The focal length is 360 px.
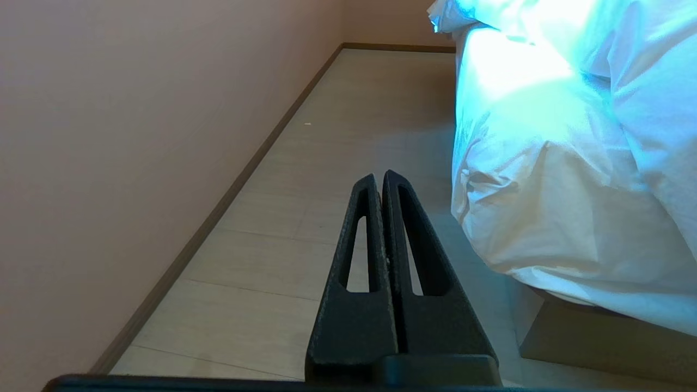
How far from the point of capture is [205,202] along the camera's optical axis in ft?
3.710

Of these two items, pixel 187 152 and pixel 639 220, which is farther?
pixel 187 152

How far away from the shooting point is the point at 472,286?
38.04 inches

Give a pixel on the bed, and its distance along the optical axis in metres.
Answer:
(588, 338), 0.712 metres

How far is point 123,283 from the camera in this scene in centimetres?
84.8

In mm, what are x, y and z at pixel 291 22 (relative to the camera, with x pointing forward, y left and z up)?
(1570, 252, 797)

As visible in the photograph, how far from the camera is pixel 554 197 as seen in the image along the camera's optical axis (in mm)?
466

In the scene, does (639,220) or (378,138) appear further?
(378,138)

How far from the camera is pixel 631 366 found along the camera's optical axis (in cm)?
74.5

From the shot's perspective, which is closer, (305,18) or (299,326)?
(299,326)

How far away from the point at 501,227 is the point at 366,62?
1961 mm

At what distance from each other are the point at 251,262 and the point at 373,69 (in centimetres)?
154.9

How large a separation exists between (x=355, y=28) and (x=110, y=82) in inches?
82.79

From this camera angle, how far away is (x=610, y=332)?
68.3 centimetres

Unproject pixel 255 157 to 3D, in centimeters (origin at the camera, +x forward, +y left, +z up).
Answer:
(143.1, 37.3, 17.8)

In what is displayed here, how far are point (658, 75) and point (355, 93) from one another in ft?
5.169

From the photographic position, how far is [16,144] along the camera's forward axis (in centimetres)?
58.0

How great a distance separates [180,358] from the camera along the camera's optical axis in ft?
2.783
